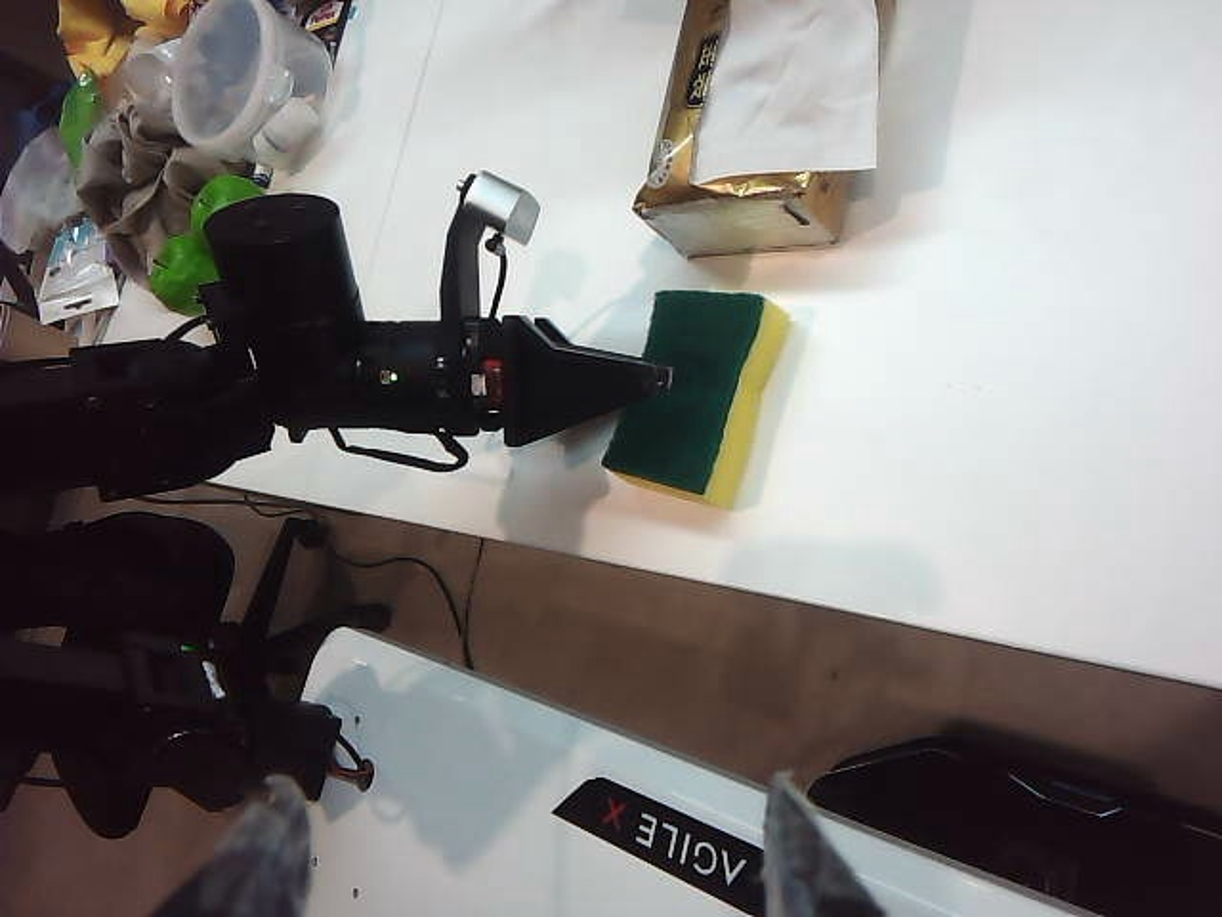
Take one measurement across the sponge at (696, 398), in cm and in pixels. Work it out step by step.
Actual size ≈ 10.3 cm
Edge pixels: (668, 490), (730, 293)
Apparent size = √((730 − 668)² + (490 − 293)²) = 207 px
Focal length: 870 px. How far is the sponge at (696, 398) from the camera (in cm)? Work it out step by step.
Distance = focal length × actual size ÷ apparent size = 870 × 10.3 ÷ 207 = 43.3 cm
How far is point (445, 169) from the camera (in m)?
0.70
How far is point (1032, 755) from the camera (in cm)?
104.1
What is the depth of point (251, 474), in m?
0.79
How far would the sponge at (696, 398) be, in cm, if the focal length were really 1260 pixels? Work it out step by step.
Distance = focal length × actual size ÷ apparent size = 1260 × 10.3 ÷ 207 = 62.7 cm
